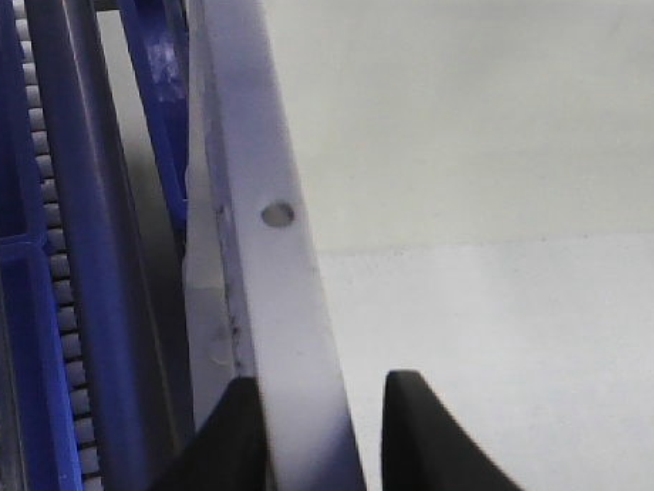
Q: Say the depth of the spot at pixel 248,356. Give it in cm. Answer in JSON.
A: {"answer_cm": 11.3}
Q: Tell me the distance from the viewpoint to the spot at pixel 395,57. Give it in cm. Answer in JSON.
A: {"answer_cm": 26.2}
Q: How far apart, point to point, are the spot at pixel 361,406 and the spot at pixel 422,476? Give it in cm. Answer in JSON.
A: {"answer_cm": 25.8}
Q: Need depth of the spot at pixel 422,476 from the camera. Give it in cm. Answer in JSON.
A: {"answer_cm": 8.6}
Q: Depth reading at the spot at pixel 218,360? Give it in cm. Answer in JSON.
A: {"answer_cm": 36.0}
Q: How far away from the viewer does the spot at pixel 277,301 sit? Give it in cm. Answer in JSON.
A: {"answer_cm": 11.1}
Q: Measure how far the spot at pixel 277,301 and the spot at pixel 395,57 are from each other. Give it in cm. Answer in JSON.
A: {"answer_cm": 17.4}
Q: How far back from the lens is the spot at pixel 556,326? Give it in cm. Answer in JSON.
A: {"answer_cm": 37.8}
